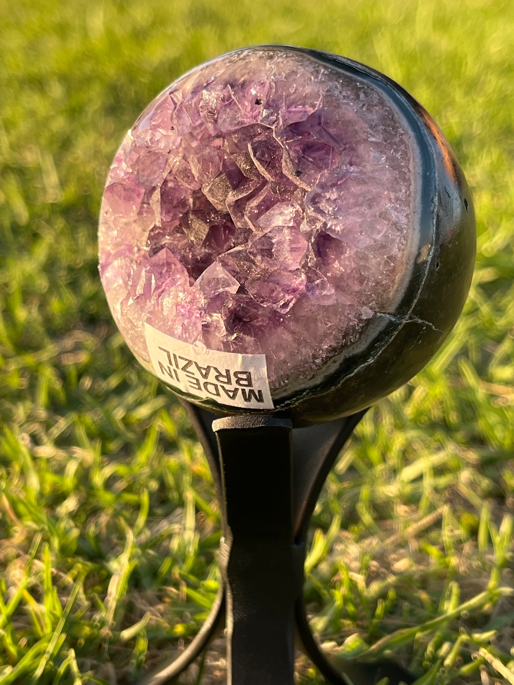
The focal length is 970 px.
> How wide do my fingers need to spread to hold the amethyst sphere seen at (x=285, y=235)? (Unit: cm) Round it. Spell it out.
seven centimetres
